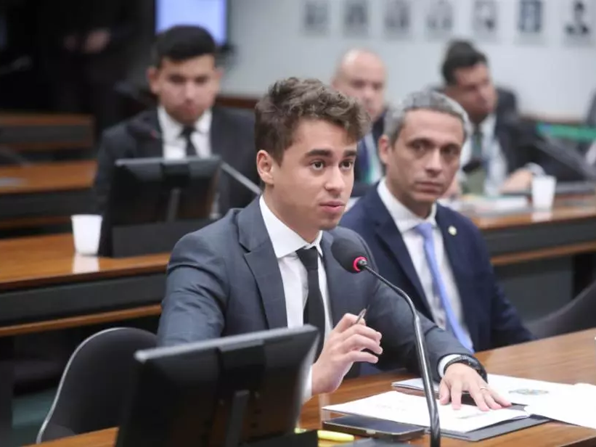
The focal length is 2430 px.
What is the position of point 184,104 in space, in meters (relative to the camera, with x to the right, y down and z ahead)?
(-0.45, -0.47, 9.56)

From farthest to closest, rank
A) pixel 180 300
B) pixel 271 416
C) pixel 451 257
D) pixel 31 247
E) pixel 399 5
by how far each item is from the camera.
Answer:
pixel 399 5, pixel 31 247, pixel 451 257, pixel 180 300, pixel 271 416

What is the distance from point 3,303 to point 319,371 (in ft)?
7.36

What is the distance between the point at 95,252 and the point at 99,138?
41.5ft

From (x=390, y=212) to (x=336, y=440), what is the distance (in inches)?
97.7

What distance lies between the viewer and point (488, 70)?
464 inches

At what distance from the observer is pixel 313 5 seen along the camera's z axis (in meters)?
18.5

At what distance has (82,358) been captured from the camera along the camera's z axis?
197 inches

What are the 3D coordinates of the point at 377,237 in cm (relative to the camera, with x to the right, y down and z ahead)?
(21, 4, 649)

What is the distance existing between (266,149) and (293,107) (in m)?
0.15

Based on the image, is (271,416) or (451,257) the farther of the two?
(451,257)

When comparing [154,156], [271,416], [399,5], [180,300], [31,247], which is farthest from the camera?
[399,5]

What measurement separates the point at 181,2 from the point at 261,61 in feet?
3.18

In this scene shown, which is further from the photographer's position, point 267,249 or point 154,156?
point 154,156

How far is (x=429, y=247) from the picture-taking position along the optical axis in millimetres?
6490

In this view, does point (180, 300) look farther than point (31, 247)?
No

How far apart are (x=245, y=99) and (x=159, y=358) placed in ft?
53.9

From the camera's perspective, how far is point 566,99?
1528 cm

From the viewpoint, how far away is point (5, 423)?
21.4ft

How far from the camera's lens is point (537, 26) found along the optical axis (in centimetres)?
1548

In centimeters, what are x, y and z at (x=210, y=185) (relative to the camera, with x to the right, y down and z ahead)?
(-28, -12, 780)

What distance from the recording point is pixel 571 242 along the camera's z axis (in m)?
9.47

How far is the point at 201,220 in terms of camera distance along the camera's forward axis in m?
7.85
